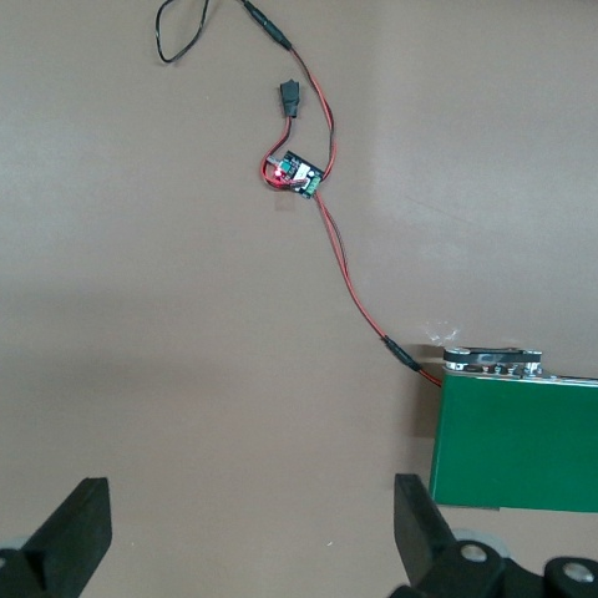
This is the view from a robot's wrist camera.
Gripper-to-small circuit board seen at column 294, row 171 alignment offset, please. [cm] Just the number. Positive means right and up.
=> +2.0, +17.8
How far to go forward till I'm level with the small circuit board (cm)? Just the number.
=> 39.8
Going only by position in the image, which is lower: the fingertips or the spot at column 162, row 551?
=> the spot at column 162, row 551
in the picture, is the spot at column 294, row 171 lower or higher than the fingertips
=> higher
